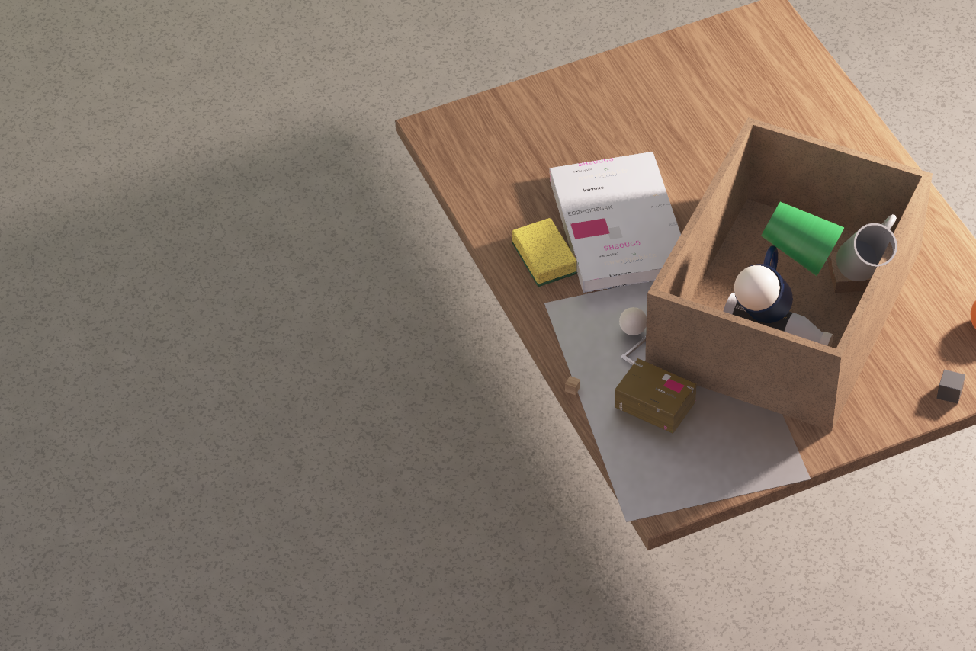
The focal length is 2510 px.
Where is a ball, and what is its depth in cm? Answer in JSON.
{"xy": [633, 321], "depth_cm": 380.6}
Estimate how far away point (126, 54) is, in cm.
517.3
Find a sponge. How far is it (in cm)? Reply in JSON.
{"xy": [544, 252], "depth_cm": 391.4}
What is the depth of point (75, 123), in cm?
504.5
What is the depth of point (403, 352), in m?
4.626
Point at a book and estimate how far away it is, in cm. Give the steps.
Position in the image: (615, 219)
Opposite edges: (566, 235), (669, 204)
Size in pixels = sqrt((669 - 566)^2 + (235 - 204)^2) = 108 px
Real size: about 17.6 cm
Depth = focal length * real size / size in pixels = 2510 * 17.6 / 108 = 409.0 cm
